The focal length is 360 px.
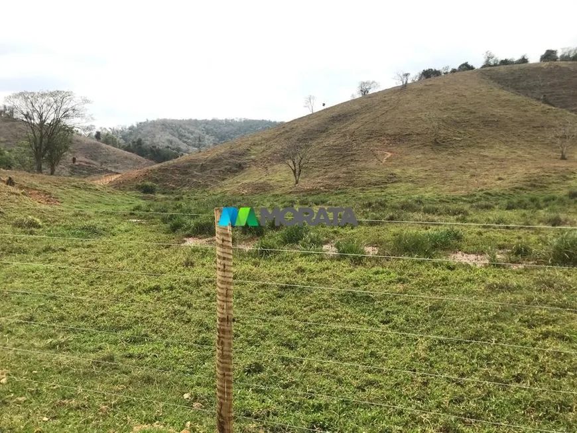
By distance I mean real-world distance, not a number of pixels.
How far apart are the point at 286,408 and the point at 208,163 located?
44.7m

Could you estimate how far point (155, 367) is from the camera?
389 centimetres

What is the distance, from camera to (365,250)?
8.03 metres

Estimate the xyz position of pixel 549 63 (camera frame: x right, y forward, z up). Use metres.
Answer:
(41.87, 58.22, 24.58)

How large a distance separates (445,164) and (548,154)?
8828mm

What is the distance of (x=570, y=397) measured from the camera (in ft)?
10.7

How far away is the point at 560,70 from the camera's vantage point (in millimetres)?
54219

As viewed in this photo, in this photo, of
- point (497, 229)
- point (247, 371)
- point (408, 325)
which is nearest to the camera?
point (247, 371)

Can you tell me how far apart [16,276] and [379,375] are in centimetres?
664

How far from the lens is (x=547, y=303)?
513 centimetres

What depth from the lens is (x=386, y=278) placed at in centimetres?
621

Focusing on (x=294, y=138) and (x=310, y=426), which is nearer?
(x=310, y=426)

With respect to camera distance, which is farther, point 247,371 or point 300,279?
point 300,279

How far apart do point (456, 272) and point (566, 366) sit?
9.05 ft

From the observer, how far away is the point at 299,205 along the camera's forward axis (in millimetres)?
21812

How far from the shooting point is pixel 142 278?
670 cm

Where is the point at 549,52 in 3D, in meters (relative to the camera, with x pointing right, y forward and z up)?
(47.96, 66.69, 30.11)

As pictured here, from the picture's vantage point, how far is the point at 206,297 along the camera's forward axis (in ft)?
19.0

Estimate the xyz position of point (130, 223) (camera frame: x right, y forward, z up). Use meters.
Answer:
(-5.55, 12.78, -0.26)

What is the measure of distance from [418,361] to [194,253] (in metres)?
5.71

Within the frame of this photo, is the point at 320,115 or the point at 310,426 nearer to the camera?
the point at 310,426

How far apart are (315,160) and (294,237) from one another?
32725mm

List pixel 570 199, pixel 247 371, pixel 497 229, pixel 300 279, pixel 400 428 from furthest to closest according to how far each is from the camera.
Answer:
pixel 570 199
pixel 497 229
pixel 300 279
pixel 247 371
pixel 400 428
